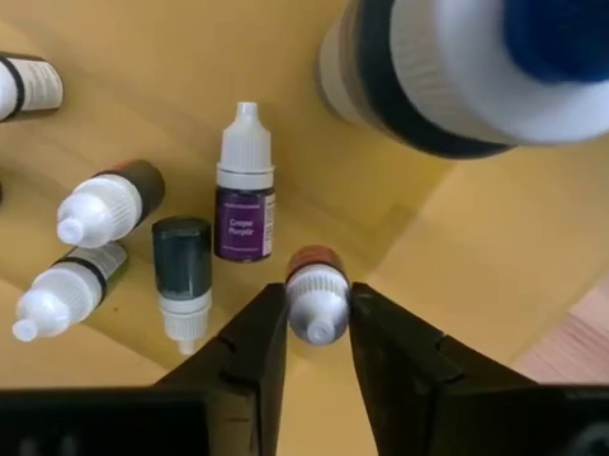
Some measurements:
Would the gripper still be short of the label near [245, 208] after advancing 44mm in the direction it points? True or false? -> False
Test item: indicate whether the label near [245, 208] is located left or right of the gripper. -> Left
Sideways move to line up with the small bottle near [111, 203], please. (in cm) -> Left 5.6cm
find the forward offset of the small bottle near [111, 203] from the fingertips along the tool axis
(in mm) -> 10mm
